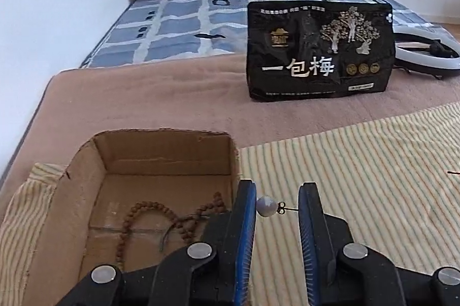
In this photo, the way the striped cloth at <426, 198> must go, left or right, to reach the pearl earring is left.
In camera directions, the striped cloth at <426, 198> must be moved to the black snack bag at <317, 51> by 11.2 cm to the left, 19.2 cm up and 14.1 cm forward.
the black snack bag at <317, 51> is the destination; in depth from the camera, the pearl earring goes farther
